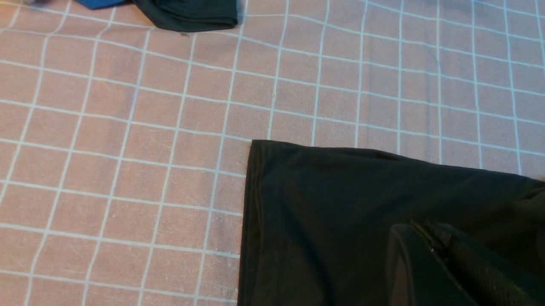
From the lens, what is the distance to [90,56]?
1.359ft

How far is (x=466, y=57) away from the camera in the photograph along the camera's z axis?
1.574ft

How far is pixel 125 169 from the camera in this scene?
0.383 metres

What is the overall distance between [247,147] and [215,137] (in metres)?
0.035

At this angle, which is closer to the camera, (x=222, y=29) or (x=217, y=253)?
(x=217, y=253)

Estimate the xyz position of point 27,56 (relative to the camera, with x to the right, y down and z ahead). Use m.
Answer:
(-0.258, -0.106, 0.405)

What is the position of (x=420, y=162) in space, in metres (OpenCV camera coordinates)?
(0.161, 0.006, 0.424)

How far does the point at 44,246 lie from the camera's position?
1.155 feet

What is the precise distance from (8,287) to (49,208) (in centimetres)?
7.5

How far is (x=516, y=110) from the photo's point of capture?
0.467m

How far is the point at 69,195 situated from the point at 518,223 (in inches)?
17.65

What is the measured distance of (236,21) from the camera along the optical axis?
1.448 ft

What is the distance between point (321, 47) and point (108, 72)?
9.45 inches

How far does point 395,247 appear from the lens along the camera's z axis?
0.108 meters

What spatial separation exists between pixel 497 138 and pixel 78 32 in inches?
19.19

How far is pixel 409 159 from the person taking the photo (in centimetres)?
42.6

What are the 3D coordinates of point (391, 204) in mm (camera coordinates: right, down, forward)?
(124, 49, 405)

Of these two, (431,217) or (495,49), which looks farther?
(495,49)

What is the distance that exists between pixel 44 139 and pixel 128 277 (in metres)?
0.161

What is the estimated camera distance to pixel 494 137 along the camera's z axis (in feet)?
1.481

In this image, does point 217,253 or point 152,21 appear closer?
point 217,253
